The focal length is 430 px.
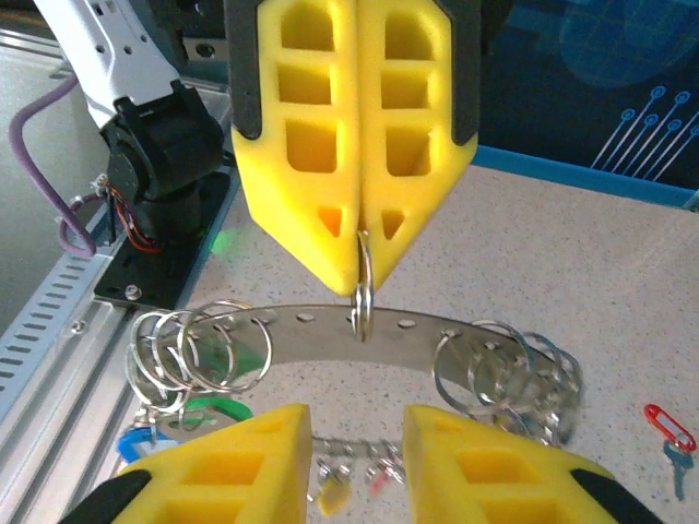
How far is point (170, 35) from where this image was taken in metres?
0.120

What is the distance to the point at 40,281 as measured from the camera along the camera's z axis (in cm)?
38.9

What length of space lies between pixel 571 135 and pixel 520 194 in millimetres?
163

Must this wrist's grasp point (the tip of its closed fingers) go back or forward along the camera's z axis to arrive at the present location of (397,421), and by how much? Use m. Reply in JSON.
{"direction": "forward", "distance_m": 0.264}

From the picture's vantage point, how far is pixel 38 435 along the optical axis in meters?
0.306

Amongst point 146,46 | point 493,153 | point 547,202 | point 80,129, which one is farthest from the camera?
point 493,153

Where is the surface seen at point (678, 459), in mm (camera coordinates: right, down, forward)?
(291, 171, 376)

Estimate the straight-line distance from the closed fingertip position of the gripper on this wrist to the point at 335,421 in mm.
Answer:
272

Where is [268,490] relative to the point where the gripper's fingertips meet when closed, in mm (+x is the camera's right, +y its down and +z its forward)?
(-13, -3, -34)

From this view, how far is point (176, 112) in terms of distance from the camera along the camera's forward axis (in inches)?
13.32

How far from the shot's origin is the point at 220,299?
0.406 meters

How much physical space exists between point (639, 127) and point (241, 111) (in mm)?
748

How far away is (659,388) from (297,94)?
49.0cm

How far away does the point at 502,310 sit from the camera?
1.500 ft

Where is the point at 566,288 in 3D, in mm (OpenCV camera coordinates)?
(250, 26, 495)

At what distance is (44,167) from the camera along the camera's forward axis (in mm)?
481

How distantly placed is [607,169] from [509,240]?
0.311 m

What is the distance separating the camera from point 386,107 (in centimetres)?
9.3

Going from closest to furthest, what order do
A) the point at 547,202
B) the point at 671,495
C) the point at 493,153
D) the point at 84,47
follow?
1. the point at 84,47
2. the point at 671,495
3. the point at 547,202
4. the point at 493,153

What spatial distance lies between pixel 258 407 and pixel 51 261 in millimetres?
249

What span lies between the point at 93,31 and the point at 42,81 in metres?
0.384

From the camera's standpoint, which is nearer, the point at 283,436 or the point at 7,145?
the point at 283,436

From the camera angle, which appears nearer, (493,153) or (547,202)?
(547,202)

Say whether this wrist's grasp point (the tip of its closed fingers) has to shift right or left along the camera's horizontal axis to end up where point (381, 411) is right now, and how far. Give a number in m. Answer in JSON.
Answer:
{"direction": "right", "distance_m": 0.024}

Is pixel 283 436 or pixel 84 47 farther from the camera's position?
pixel 84 47

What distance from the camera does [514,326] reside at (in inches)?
17.54

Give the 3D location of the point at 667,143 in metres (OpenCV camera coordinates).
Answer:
(0.493, -0.191, 0.658)
